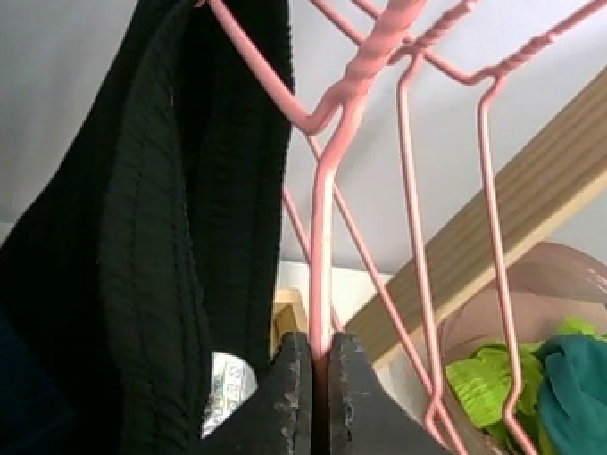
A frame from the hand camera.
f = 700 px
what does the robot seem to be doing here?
handling a pink wire hanger or rack

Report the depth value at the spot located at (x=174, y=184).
It's about 205 mm away.

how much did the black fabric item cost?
i can't tell its price from a photo.

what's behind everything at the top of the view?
a plain, pale wall or ceiling

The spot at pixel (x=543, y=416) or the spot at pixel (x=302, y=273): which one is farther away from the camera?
The spot at pixel (x=302, y=273), I'd say.

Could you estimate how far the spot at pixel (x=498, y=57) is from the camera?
598 mm from the camera.

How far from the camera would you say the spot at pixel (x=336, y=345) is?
The camera is 130 mm from the spot at pixel (x=336, y=345).

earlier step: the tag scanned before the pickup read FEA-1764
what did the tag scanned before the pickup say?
the tag read FEA-1764.

